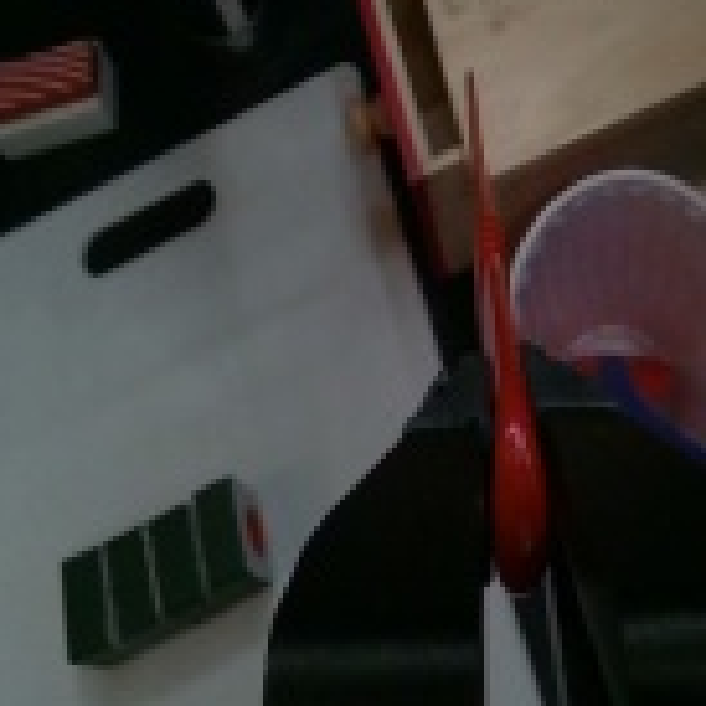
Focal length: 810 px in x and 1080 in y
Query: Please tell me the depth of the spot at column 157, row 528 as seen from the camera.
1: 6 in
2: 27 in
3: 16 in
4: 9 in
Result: 3
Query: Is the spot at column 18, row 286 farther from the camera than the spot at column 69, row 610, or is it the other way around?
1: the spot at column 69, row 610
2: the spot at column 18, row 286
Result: 2
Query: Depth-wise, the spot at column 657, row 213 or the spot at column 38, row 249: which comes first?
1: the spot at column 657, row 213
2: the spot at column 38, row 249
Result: 1
